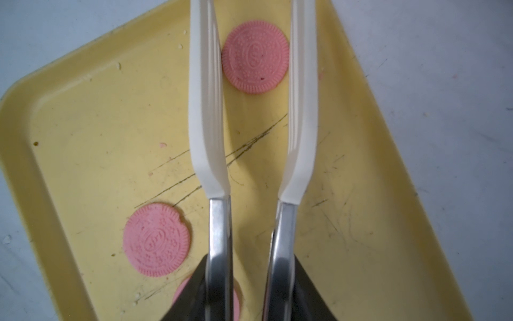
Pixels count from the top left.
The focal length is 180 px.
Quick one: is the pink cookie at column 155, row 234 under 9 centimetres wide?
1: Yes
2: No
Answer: 1
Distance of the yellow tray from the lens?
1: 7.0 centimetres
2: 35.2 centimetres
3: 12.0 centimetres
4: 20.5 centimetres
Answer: 3
